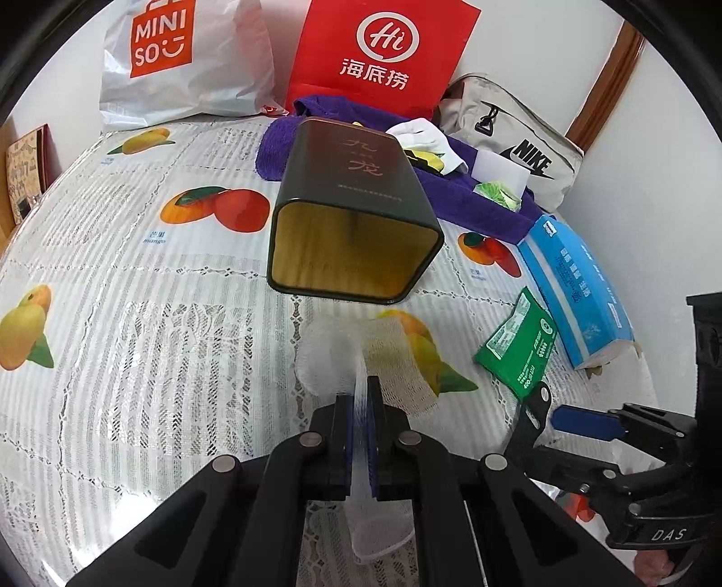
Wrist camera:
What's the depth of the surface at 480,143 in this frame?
About 368 millimeters
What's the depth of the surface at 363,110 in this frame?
About 316 millimeters
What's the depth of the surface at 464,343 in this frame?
About 169 millimeters
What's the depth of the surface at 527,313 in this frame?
About 208 millimeters
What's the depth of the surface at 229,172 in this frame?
About 198 millimeters
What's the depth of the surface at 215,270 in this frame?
About 143 millimeters
